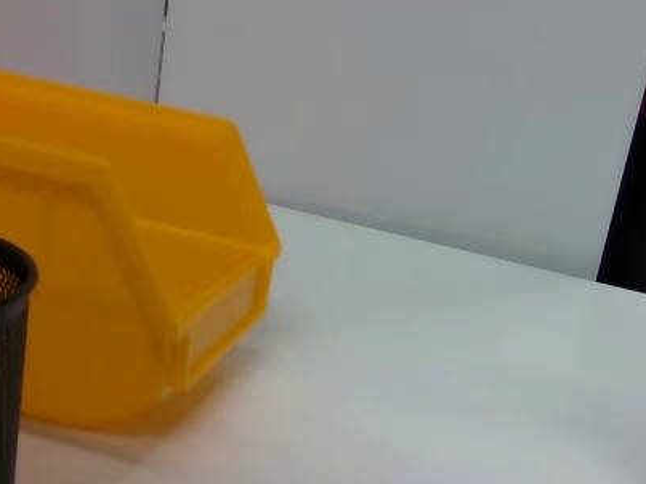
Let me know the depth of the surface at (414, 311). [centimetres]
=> 63.1 centimetres
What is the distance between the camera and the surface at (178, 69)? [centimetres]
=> 85.5 centimetres
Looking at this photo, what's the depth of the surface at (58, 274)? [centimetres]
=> 38.7 centimetres
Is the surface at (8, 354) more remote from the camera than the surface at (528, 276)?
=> no
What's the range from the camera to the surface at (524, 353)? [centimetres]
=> 59.0 centimetres
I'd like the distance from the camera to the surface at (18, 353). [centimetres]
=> 29.0 centimetres
